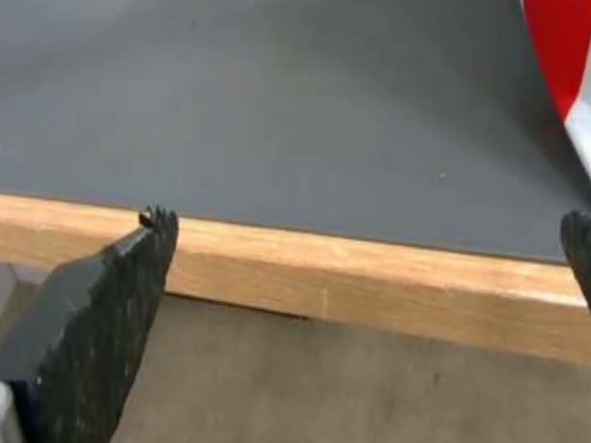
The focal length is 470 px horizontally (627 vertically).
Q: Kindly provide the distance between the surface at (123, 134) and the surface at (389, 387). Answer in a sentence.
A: Going straight from the surface at (123, 134) to the surface at (389, 387) covers 90.7 centimetres.
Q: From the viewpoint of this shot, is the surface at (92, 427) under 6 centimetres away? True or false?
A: false
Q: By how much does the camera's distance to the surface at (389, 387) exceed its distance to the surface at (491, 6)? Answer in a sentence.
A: Seen from the camera, the surface at (389, 387) lies further off than the surface at (491, 6) by about 74.0 centimetres.
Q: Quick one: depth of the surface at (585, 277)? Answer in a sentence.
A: The camera is separated from the surface at (585, 277) by 11.1 centimetres.
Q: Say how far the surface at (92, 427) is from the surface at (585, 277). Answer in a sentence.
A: The Euclidean distance from the surface at (92, 427) to the surface at (585, 277) measures 11.3 centimetres.
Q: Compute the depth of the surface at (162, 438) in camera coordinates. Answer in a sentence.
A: From the viewpoint of this photo, the surface at (162, 438) is 110.6 centimetres away.
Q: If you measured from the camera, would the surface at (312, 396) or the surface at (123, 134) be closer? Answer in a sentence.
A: In the depth comparison of the surface at (312, 396) and the surface at (123, 134), the closer one is the surface at (123, 134).
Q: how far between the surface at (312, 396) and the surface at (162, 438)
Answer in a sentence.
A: A string stretched from the surface at (312, 396) to the surface at (162, 438) would measure 35.3 centimetres.
